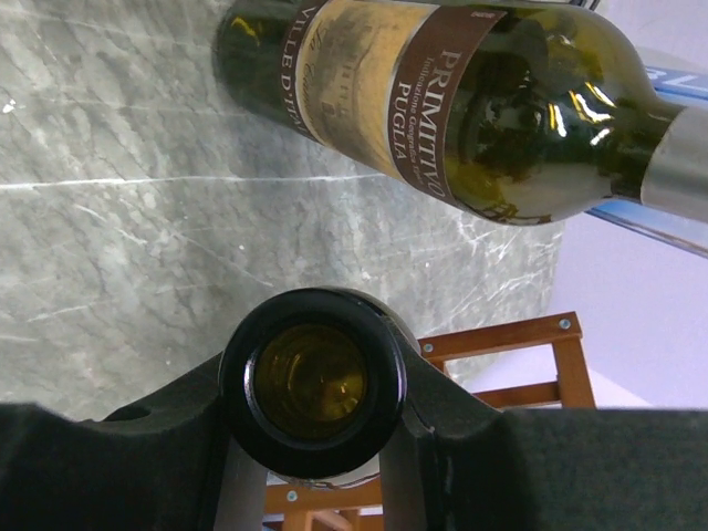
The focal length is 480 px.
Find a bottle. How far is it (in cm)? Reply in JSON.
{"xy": [312, 371], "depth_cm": 10.1}
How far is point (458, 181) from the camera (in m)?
0.160
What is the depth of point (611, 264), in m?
0.636
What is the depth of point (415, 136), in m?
0.162
